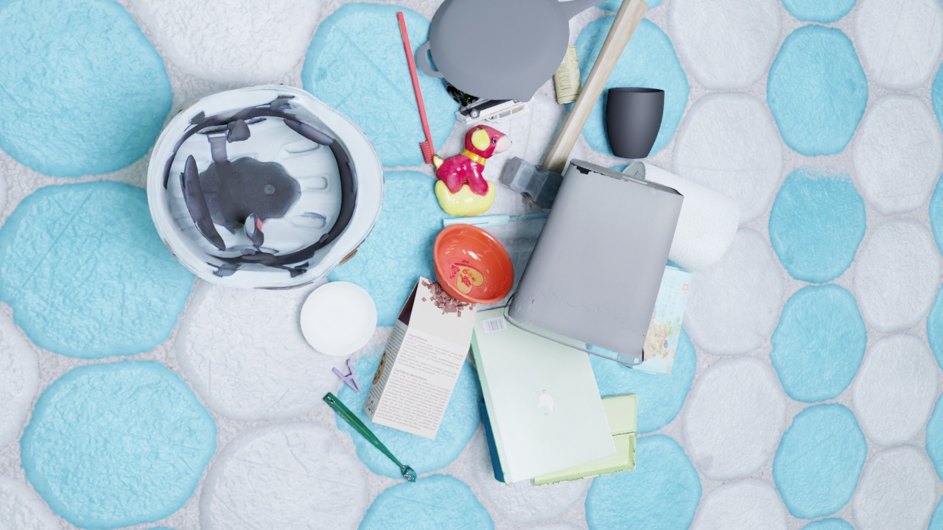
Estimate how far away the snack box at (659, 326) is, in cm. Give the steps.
Edge pixels: (684, 271), (649, 373)
Physical size ≈ 17.5 cm
Size in pixels = √((684 - 649)² + (373 - 271)²) = 108 px
Focal length ≈ 680 px
Depth = focal length × physical size / size in pixels = 680 × 17.5 / 108 = 110.2 cm
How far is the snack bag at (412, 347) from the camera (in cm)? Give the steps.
Edge pixels: (438, 284), (384, 425)
Physical size ≈ 21.6 cm
Size in pixels = √((438 - 384)² + (425 - 284)²) = 151 px
Depth = focal length × physical size / size in pixels = 680 × 21.6 / 151 = 97.3 cm
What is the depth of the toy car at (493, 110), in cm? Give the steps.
Edge pixels: (456, 112), (527, 107)
Physical size ≈ 10.4 cm
Size in pixels = √((527 - 456)² + (112 - 107)²) = 71 px
Depth = focal length × physical size / size in pixels = 680 × 10.4 / 71 = 99.6 cm
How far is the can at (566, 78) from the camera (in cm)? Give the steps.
Edge pixels: (567, 48), (575, 101)
Physical size ≈ 8.1 cm
Size in pixels = √((575 - 567)² + (101 - 48)²) = 54 px
Depth = focal length × physical size / size in pixels = 680 × 8.1 / 54 = 102.0 cm
